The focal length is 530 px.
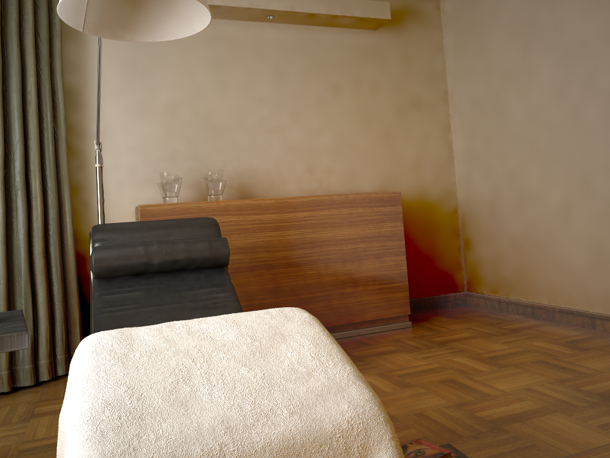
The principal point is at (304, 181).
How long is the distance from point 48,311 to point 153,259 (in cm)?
99

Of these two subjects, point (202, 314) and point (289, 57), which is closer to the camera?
point (202, 314)

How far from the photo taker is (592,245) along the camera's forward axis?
3070 mm

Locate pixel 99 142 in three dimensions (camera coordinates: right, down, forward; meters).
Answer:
(-1.02, -0.19, 2.61)

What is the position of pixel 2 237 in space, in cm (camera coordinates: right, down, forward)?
(-150, 28, 261)

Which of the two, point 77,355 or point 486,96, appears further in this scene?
point 486,96

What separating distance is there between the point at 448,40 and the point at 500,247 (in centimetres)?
169

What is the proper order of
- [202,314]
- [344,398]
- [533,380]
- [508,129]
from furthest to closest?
1. [508,129]
2. [533,380]
3. [202,314]
4. [344,398]

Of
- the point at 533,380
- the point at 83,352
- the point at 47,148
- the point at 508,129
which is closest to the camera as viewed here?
the point at 83,352

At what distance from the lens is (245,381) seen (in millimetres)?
1111

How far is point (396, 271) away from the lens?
3.45m

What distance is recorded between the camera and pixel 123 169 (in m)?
3.32

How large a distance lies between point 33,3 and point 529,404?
316cm

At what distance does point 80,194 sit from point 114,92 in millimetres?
677

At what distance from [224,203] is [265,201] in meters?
0.25

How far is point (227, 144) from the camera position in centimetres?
357

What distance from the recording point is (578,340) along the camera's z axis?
2.86 meters

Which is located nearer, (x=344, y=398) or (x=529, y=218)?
(x=344, y=398)

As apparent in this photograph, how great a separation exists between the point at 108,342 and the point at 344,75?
305 cm

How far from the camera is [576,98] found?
3.13 m

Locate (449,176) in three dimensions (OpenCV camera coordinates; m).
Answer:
(1.15, -0.04, 4.20)

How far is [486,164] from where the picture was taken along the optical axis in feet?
12.7

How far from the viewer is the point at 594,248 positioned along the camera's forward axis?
10.0 feet
